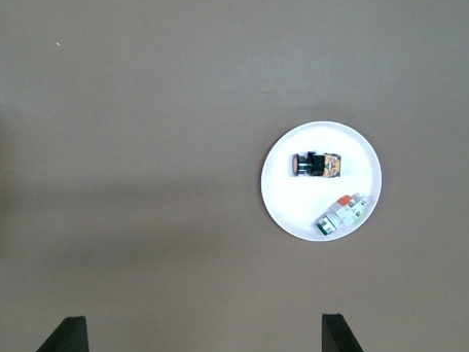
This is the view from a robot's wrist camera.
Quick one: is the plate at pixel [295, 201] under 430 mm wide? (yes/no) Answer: Yes
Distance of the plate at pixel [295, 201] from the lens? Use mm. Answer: Depth: 623 mm.
